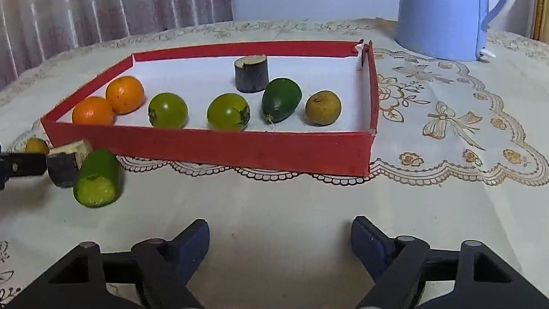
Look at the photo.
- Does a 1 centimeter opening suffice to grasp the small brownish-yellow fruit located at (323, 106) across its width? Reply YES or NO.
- NO
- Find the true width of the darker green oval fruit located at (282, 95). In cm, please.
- about 3.0 centimeters
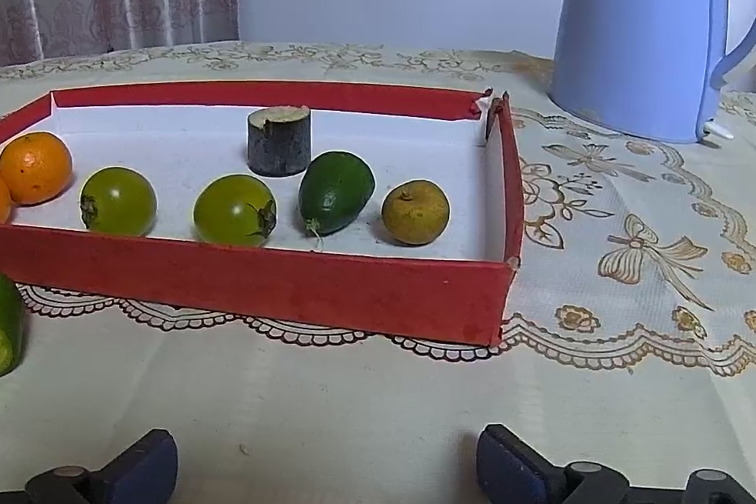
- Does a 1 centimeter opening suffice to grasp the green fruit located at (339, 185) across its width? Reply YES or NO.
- NO
